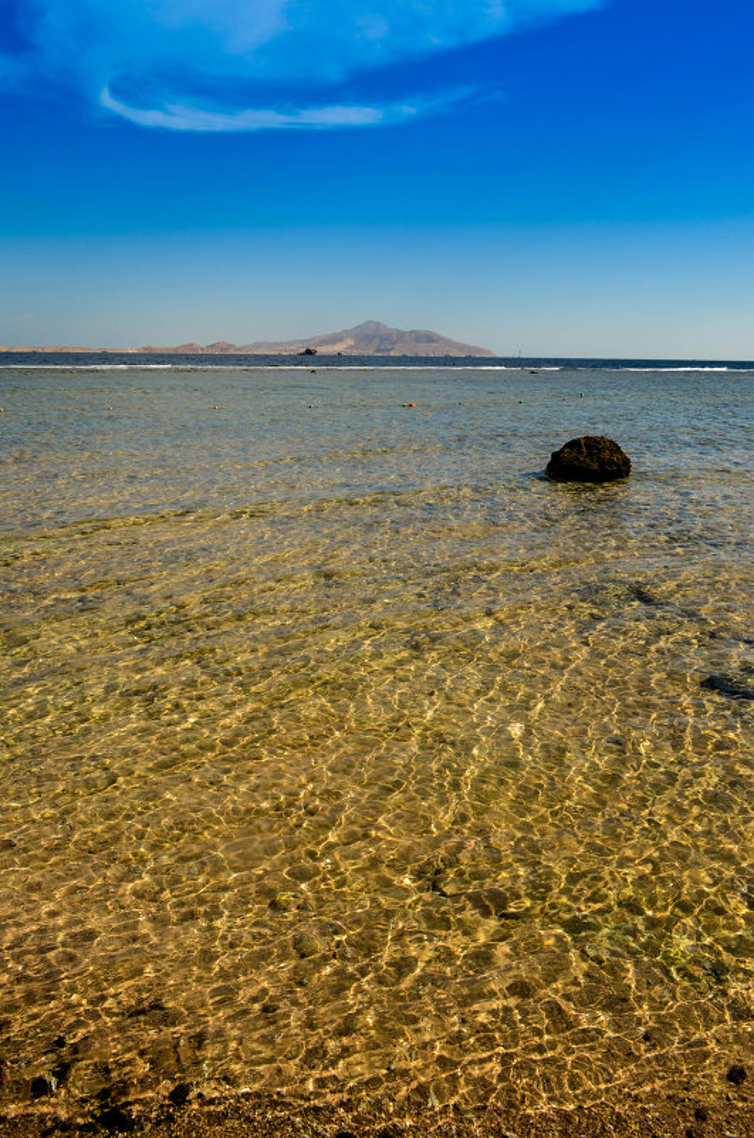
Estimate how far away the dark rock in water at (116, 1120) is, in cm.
327.3
